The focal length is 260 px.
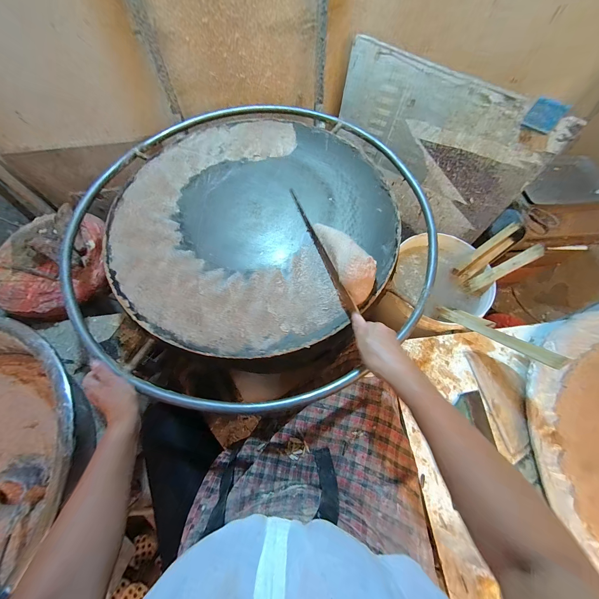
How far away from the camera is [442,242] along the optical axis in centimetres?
81.9

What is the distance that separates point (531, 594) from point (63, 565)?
1.523ft

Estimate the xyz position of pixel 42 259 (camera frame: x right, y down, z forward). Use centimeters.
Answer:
(-69.4, -10.9, 69.7)

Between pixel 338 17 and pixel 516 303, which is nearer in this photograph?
pixel 338 17

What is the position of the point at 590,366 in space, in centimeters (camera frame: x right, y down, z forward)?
(69.2, 15.9, 61.4)

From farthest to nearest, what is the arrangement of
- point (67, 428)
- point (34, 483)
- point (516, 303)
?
point (516, 303) → point (34, 483) → point (67, 428)

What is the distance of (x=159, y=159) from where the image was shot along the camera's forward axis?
0.658 metres

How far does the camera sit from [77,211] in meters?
0.601

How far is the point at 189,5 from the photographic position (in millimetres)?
633

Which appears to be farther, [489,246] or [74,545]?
[489,246]

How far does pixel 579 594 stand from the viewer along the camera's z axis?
0.659ft

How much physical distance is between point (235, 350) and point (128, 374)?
193mm

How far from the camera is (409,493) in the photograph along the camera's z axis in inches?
17.52

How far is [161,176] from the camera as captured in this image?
62.6 centimetres

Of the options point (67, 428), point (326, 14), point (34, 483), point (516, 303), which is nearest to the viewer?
point (67, 428)

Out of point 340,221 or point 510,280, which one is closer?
point 340,221

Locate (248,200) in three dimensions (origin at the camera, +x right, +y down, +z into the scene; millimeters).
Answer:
(-116, -227, 591)

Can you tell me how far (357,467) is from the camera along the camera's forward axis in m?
0.463

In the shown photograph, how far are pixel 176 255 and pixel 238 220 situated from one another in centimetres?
14.9

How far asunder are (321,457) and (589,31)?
1498 millimetres

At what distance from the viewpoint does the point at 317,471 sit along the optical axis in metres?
0.477

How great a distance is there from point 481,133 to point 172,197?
805 millimetres

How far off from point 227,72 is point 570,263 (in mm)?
1953
